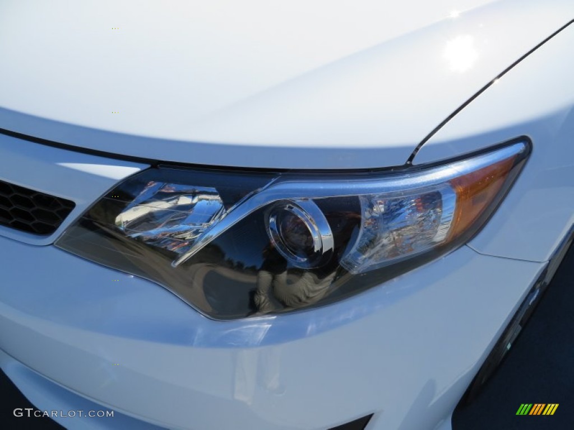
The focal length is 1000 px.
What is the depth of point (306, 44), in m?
1.51
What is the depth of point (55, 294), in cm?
141.3
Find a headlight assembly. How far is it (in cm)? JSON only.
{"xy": [287, 229], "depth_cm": 135.3}
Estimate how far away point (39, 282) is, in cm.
143.7
